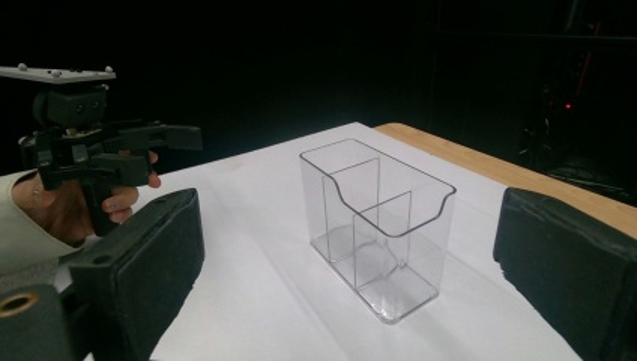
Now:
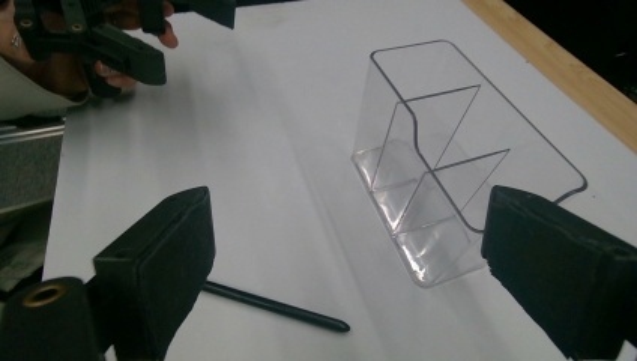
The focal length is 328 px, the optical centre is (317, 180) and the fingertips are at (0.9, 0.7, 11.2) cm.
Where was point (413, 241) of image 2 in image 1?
[373, 290]
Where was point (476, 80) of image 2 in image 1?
[375, 155]
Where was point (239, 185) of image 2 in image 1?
[218, 282]
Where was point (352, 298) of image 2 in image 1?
[329, 346]
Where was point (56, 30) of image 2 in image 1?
[65, 166]
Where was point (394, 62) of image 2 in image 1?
[318, 156]
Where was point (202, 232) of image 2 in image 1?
[189, 236]
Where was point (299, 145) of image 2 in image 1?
[265, 243]
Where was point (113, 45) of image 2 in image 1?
[107, 164]
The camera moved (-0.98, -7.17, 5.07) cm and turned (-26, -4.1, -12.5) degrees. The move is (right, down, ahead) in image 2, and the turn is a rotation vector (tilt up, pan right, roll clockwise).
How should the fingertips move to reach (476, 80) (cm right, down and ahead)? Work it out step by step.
In image 1: (375, 155)
Lens distortion: small
Corrected for the turn = (375, 155) rotated by (26, 4.1, 12.5) degrees = (433, 7)
Disparity in y = 7 - 80 = -73 px
Pixels from centre = 7 - 180 = -173 px
Depth = (focal length · move down - pixels from centre · move ahead) / disparity = (328 · (-7.17) - (-173) · 5.07) / (-73) = (-2351.76 - (-877.11)) / (-73) = -1474.65 / (-73) = 20.2 cm
Right of the camera = (x - centre x) · depth / focal length = (476 - 317) · 20.2 / 328 = 9.8 cm
Down from the camera = (y - centre y) · depth / focal length = (80 - 180) · 20.2 / 328 = -6.2 cm
Offset = (right, down, depth) - fingertips = (9.8, -6.2, 20.2) - (0.9, 0.7, 11.2) = (8.9, -6.9, 9.0) cm
Between the fingers? no
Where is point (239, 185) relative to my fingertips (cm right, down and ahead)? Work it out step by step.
In image 1: (218, 282)
Lens distortion: small
Corrected for the turn = (218, 282) rotated by (26, 4.1, 12.5) degrees = (242, 110)
Disparity in y = 110 - 185 = -75 px
Pixels from centre = 110 - 180 = -70 px
Depth = (focal length · move down - pixels from centre · move ahead) / disparity = (328 · (-7.17) - (-70) · 5.07) / (-75) = (-2351.76 - (-354.9)) / (-75) = -1996.86 / (-75) = 26.6 cm
Right of the camera = (x - centre x) · depth / focal length = (239 - 317) · 26.6 / 328 = -6.3 cm
Down from the camera = (y - centre y) · depth / focal length = (185 - 180) · 26.6 / 328 = 0.4 cm
Offset = (right, down, depth) - fingertips = (-6.3, 0.4, 26.6) - (0.9, 0.7, 11.2) = (-7.2, -0.3, 15.4) cm
Between the fingers? no
